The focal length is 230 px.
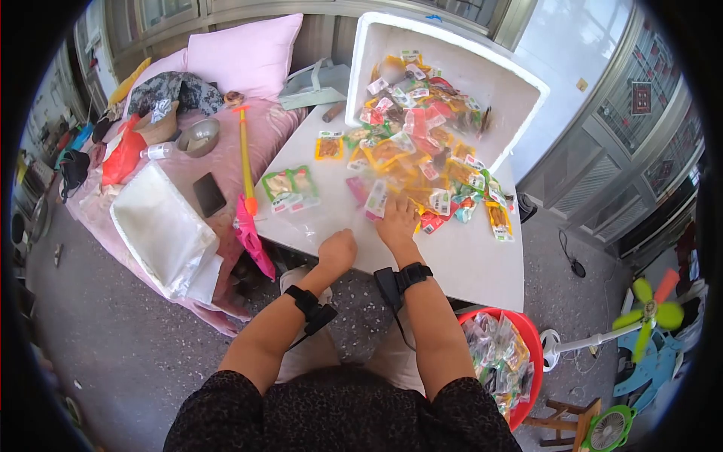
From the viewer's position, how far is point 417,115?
728 millimetres

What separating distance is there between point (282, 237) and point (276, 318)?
0.214m

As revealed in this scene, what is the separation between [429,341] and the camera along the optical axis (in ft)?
1.029

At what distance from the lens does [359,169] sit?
627 mm

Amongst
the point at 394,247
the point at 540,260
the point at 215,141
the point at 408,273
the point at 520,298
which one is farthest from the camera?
the point at 540,260

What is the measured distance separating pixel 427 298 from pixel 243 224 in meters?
0.440

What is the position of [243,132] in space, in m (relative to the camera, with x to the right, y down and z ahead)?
(-0.413, -0.326, 0.677)

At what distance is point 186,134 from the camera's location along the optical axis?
65.4 cm

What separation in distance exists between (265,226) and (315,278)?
0.648 feet

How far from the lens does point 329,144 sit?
0.651 meters

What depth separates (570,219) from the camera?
1.241m

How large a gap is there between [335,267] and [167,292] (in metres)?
0.430

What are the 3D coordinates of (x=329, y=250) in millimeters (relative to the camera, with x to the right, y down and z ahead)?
(-65, 47, 457)

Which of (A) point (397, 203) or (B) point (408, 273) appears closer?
(B) point (408, 273)

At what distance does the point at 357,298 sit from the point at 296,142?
64.4cm

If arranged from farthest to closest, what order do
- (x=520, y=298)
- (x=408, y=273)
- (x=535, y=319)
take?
(x=535, y=319) → (x=520, y=298) → (x=408, y=273)

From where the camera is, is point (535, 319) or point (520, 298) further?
point (535, 319)

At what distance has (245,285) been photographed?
32.26 inches

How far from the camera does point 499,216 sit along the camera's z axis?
62.2 cm

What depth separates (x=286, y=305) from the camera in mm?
355

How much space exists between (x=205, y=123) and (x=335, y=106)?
0.517 m

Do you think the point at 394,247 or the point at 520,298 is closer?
the point at 394,247

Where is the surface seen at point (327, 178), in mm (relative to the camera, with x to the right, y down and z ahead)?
(-93, -127, 602)
